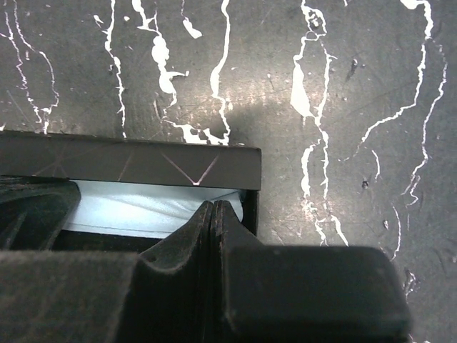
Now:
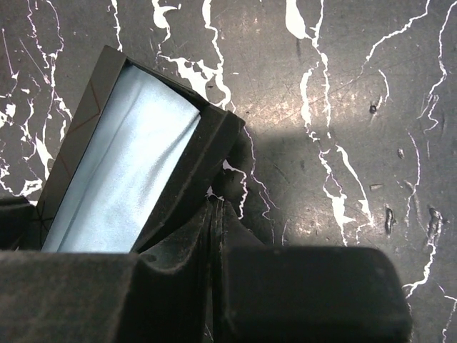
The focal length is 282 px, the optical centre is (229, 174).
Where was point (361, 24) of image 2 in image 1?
[360, 108]
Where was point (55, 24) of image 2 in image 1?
[49, 78]
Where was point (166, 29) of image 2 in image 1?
[172, 95]
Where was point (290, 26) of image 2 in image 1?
[295, 103]
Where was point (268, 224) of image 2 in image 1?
hidden
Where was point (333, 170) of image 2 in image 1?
[326, 236]
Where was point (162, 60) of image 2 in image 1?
[167, 125]
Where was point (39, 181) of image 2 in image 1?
hidden
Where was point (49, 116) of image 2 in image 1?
hidden
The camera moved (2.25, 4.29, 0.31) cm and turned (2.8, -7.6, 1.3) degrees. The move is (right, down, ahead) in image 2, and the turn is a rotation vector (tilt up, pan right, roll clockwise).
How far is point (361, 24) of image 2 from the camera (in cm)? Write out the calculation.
Same point in image 1: (360, 108)
Lens distortion: small
Without the rotation = (360, 108) rotated by (-2.8, 7.6, -1.3) degrees = (405, 114)
Parallax in y = 114 − 24 = 90 px
Pixels from centre = 114 − 174 = -60 px
Depth = (focal length × move down − pixels from centre × move ahead) / parallax = (282 × 4.29 − (-60) × 0.31) / 90 = (1209.78 − (-18.6)) / 90 = 1228.38 / 90 = 13.6 cm
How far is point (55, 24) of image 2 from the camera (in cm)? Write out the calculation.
Same point in image 1: (49, 78)
Lens distortion: small
Without the rotation = (49, 78) rotated by (-2.8, 7.6, -1.3) degrees = (98, 103)
Parallax in y = 103 − 24 = 79 px
Pixels from centre = 103 − 174 = -71 px
Depth = (focal length × move down − pixels from centre × move ahead) / parallax = (282 × 4.29 − (-71) × 0.31) / 79 = (1209.78 − (-22.01)) / 79 = 1231.79 / 79 = 15.6 cm
